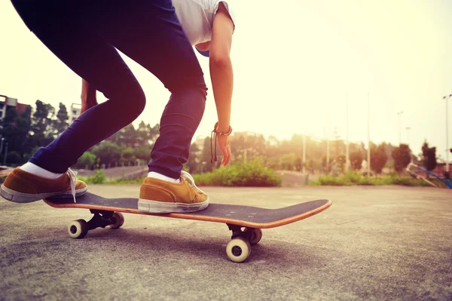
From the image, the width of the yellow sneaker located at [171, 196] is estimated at 11.5cm.
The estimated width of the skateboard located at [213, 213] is 16.3cm.
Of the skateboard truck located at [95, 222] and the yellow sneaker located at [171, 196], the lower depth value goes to the yellow sneaker.
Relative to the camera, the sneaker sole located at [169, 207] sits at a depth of 82.4cm.
